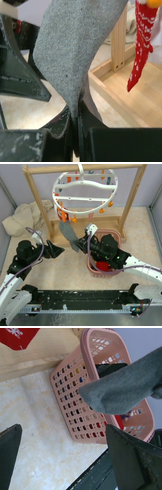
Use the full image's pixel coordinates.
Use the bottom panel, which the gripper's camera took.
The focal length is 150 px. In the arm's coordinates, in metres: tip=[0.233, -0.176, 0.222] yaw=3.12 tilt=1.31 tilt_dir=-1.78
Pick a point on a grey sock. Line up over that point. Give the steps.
Grey sock: at (116, 388)
Going straight down, the gripper lands at: (6, 448)
Error right in the image ≈ 0.050 m
Error up in the image ≈ 0.046 m
Image right, in the arm's axes = (cos(yaw), sin(yaw)) = (cos(3.12), sin(3.12)) = (-1.000, 0.022)
Image up, in the arm's axes = (-sin(yaw), cos(yaw)) = (-0.022, -1.000)
Move = error right × image right + error up × image up = 0.050 × (-1.000, 0.022) + 0.046 × (-0.022, -1.000) = (-0.051, -0.045) m
Target = tip + move = (0.233, -0.176) + (-0.051, -0.045) = (0.182, -0.221) m
Distance to move = √((-0.051)² + (-0.045)²) = 0.068 m
Lined up to begin with (within 0.02 m)? 0.068 ≥ 0.02, so no
